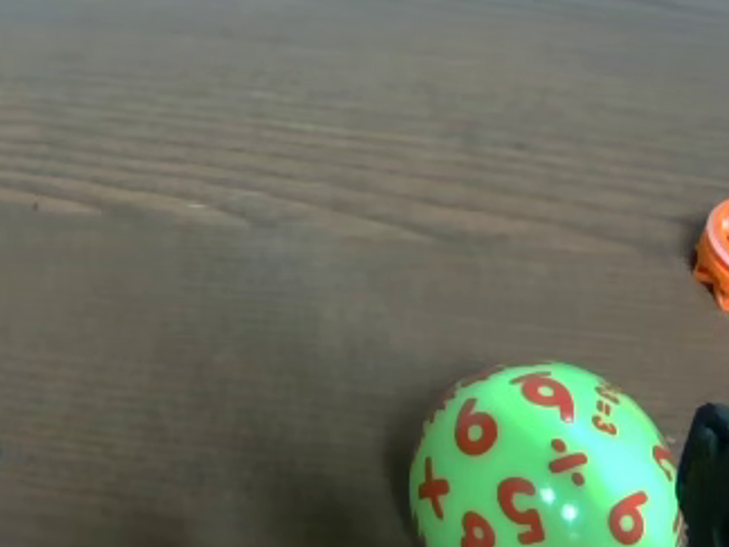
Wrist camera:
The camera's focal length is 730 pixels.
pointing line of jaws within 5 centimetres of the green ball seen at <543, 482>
No.
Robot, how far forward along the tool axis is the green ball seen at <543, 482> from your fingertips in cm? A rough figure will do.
4 centimetres.
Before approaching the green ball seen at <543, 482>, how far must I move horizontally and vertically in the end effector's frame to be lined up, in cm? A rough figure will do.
5 centimetres right, 5 centimetres down.
